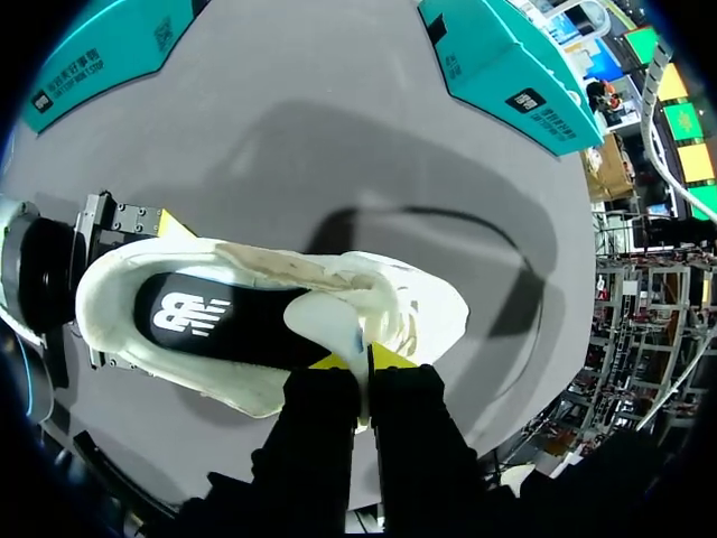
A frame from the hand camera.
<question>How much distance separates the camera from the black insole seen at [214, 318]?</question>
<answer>14.0 centimetres from the camera.</answer>
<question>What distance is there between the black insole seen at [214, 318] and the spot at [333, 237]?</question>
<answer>The distance is about 12.1 centimetres.</answer>
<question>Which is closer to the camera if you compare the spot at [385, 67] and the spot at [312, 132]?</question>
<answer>The spot at [312, 132] is nearer the lens.</answer>
